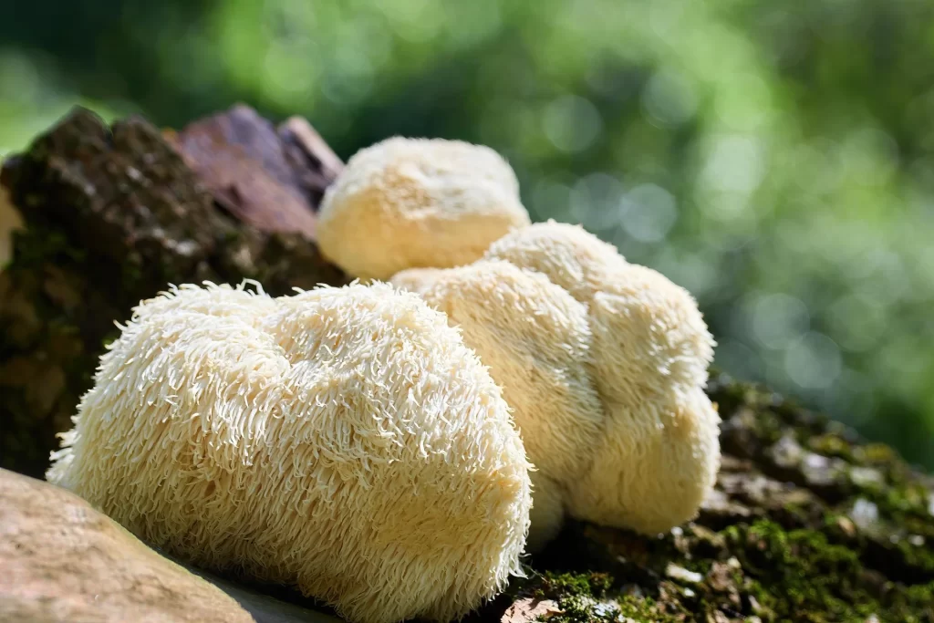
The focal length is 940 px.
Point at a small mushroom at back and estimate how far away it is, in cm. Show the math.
Location: (417, 207)
Edge pixels: (317, 228), (517, 185)
Size in pixels = √((517 - 317)² + (228 - 185)²) = 205 px
Actual size ≈ 8.2 cm
Distance from the camera = focal length · actual size / size in pixels = 940 · 8.2 / 205 = 37.6 cm
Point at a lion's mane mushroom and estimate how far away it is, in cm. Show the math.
Location: (589, 376)
Edge pixels: (503, 238), (688, 518)
Size in pixels = √((688 - 503)² + (518 - 238)²) = 336 px
Actual size ≈ 11.7 cm
Distance from the camera = focal length · actual size / size in pixels = 940 · 11.7 / 336 = 32.7 cm
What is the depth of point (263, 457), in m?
0.276
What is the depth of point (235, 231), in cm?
45.1
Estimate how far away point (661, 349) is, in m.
0.328
